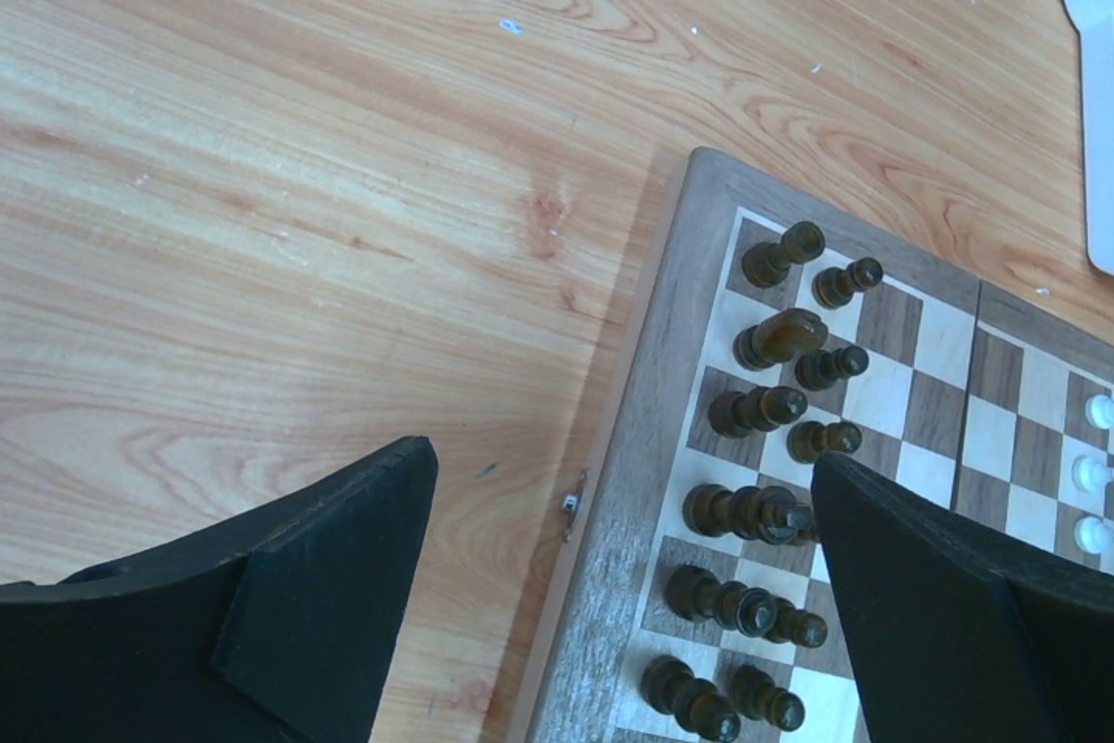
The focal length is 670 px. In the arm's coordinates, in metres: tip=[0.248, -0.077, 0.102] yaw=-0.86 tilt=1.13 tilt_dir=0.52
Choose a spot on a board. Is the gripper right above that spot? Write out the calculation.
Board: pixel (963, 403)
Going straight down, the gripper lands at: (525, 484)
Gap right in the image ~ 0.177 m
Gap up in the image ~ 0.038 m
Image right, in the arm's axes = (cos(yaw), sin(yaw)) = (cos(-0.86), sin(-0.86)) = (0.652, -0.758)
Image up, in the arm's axes = (-sin(yaw), cos(yaw)) = (0.758, 0.652)
Move = gap right * image right + gap up * image up = 0.177 * (0.652, -0.758) + 0.038 * (0.758, 0.652) = (0.144, -0.109) m
Target = tip + move = (0.248, -0.077) + (0.144, -0.109) = (0.392, -0.186) m
Distance to move = sqrt(0.144**2 + (-0.109)**2) = 0.181 m
Lined up (within 0.02 m)? 0.181 >= 0.02, so no
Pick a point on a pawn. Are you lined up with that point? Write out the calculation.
Pawn: pixel (839, 282)
Going straight down, the gripper lands at: (525, 484)
Gap right in the image ~ 0.105 m
Gap up in the image ~ 0.076 m
Image right, in the arm's axes = (cos(yaw), sin(yaw)) = (cos(-0.86), sin(-0.86)) = (0.652, -0.758)
Image up, in the arm's axes = (-sin(yaw), cos(yaw)) = (0.758, 0.652)
Move = gap right * image right + gap up * image up = 0.105 * (0.652, -0.758) + 0.076 * (0.758, 0.652) = (0.126, -0.030) m
Target = tip + move = (0.248, -0.077) + (0.126, -0.030) = (0.374, -0.107) m
Distance to move = sqrt(0.126**2 + (-0.030)**2) = 0.130 m
Lined up (within 0.02 m)? 0.130 >= 0.02, so no
